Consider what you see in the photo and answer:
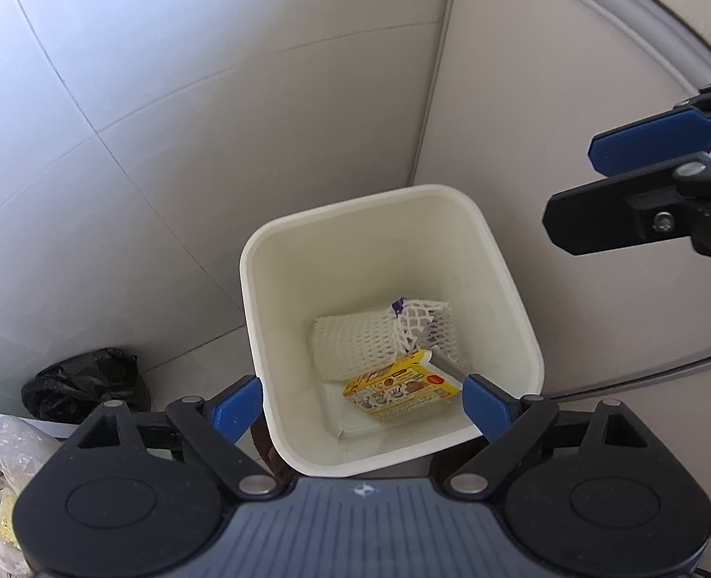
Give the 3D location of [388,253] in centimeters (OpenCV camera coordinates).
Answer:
(3.5, -3.8, 36.9)

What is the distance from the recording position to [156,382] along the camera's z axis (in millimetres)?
691

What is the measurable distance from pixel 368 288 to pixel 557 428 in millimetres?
345

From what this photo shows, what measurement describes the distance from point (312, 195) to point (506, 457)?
434 mm

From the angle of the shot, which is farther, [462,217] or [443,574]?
[462,217]

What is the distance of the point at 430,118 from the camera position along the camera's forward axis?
42.0 cm

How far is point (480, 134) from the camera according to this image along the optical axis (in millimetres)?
351

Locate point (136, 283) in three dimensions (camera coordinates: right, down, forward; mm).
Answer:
(-308, -8, 423)

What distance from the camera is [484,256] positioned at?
1.036 feet

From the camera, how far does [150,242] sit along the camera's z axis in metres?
0.38

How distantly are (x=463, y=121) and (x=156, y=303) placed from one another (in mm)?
508

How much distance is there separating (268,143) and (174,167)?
0.339ft

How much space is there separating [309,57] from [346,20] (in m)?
0.05

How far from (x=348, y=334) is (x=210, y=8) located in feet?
1.25

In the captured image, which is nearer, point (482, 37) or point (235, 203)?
point (482, 37)

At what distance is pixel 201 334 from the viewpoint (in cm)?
64.9

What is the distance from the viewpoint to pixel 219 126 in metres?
0.29

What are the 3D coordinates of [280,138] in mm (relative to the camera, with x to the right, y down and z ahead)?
(-81, -160, 345)

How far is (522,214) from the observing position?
34.7 centimetres

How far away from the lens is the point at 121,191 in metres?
0.29

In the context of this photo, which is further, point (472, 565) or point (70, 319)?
point (70, 319)

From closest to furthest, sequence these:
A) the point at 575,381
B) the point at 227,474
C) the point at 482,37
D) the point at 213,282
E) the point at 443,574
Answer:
the point at 443,574 < the point at 227,474 < the point at 482,37 < the point at 575,381 < the point at 213,282

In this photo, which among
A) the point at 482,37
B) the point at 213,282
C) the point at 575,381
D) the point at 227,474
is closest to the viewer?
the point at 227,474
